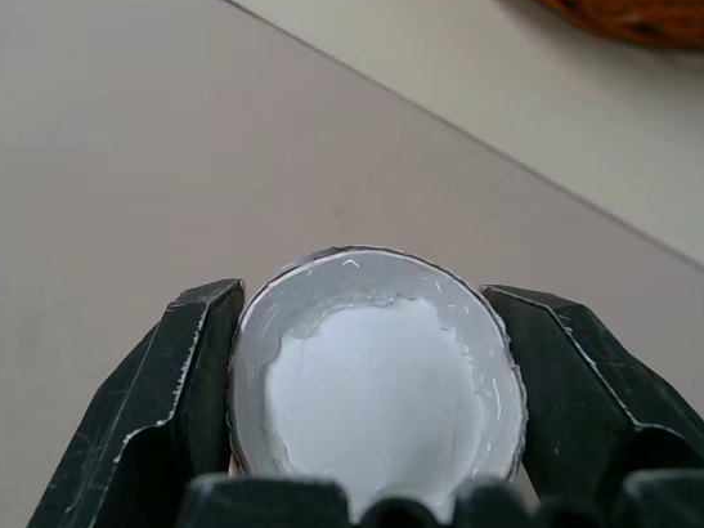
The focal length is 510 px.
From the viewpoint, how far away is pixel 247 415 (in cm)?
8.2

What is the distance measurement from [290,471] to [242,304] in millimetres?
35

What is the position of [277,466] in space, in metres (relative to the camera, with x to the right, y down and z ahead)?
(-0.012, 0.032, 0.078)

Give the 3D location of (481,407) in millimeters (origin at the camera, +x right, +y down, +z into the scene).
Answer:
(21, 23, 83)

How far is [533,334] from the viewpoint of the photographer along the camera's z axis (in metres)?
0.085

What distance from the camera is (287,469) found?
79mm

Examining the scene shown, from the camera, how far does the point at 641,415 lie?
6.1cm

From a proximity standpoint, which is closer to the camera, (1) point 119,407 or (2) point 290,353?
(1) point 119,407

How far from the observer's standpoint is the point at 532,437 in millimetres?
84

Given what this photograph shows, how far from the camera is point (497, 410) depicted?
83mm

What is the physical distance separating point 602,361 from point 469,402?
0.075 ft

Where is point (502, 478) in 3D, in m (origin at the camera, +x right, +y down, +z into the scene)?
(0.023, 0.033, 0.079)

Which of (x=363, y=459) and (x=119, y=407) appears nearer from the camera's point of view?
(x=119, y=407)

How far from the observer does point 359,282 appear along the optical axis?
9.5 cm

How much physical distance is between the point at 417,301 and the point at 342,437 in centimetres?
2.8

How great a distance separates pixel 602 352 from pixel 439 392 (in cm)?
2.6

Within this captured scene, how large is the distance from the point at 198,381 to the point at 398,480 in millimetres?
36

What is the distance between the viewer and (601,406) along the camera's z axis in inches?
2.55

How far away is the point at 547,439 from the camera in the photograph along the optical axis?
3.07 inches
